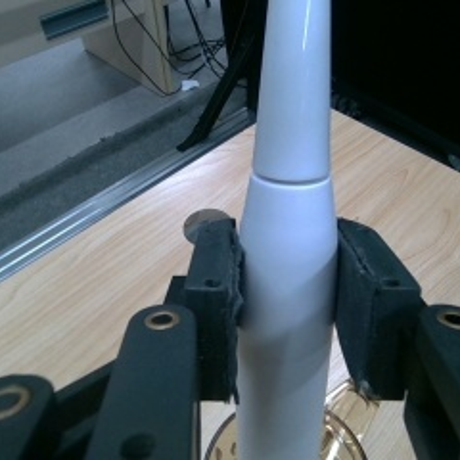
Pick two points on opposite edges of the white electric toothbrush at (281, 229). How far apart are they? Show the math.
Actual span ≈ 2.1 cm
Edges: (240, 229), (336, 230)
Span in the image = sqrt((336 - 240)^2 + (230 - 229)^2) = 96 px
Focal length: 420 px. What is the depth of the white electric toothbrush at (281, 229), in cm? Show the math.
Depth = focal length * actual span / span in the image = 420 * 2.1 / 96 = 9.2 cm
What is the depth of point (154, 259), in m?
0.383
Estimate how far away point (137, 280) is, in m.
0.369
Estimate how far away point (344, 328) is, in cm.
9.0
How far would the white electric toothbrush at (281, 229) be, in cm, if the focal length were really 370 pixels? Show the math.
Depth = focal length * actual span / span in the image = 370 * 2.1 / 96 = 8.1 cm
